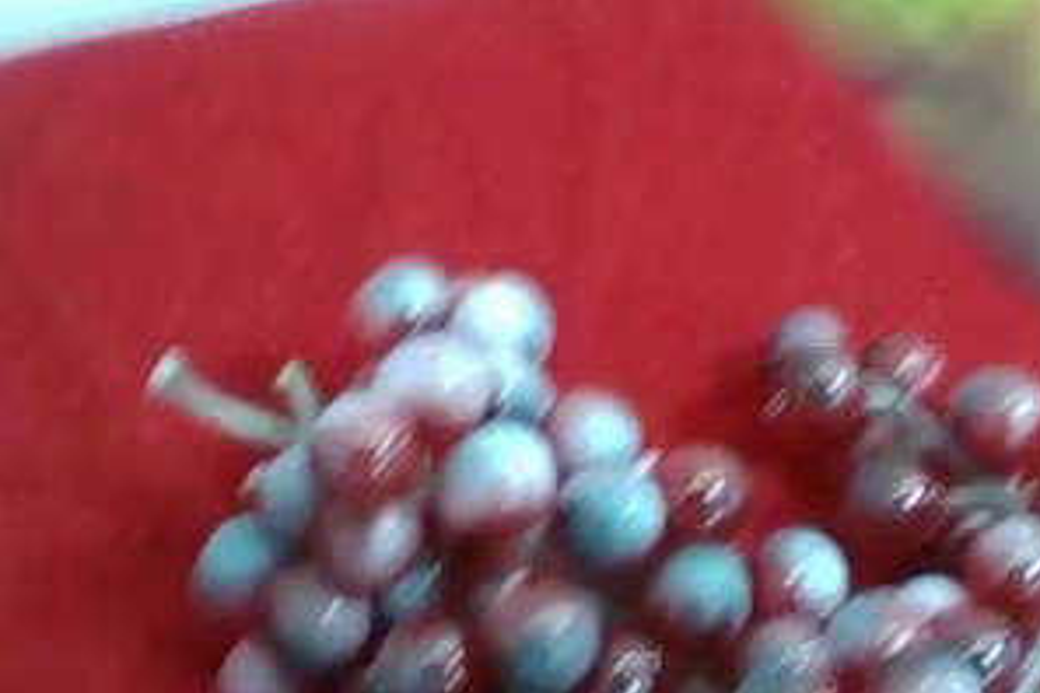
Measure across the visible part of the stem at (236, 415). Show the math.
Physical size ≈ 2.8 cm
Opposite edges: (155, 367), (284, 444)
Size in pixels = sqrt((284 - 155)^2 + (444 - 367)^2) = 150 px
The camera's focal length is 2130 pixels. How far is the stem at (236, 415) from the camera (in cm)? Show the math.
Depth = focal length * physical size / size in pixels = 2130 * 2.8 / 150 = 39.8 cm
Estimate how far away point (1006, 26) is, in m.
0.181
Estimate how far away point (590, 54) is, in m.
0.482
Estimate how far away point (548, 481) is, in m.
0.345
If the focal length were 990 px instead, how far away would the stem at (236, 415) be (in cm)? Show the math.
Depth = focal length * physical size / size in pixels = 990 * 2.8 / 150 = 18.5 cm
